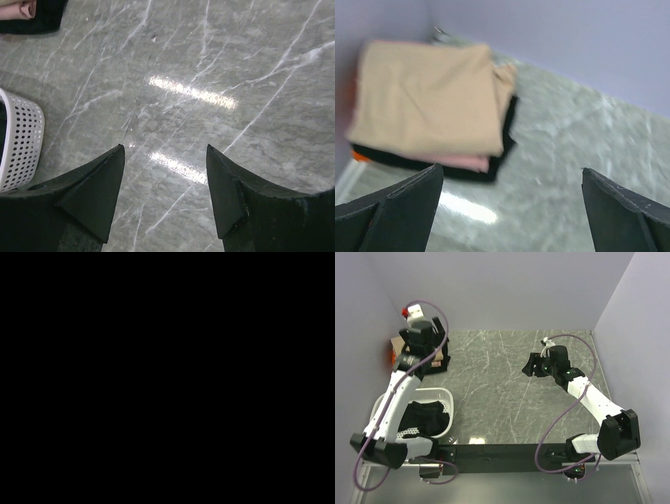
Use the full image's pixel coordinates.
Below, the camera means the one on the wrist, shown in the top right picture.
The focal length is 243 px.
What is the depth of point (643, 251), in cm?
7.4
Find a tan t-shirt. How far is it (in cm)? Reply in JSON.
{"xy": [426, 95], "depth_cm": 41.2}
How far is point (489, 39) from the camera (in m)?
0.58
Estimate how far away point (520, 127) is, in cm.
53.5
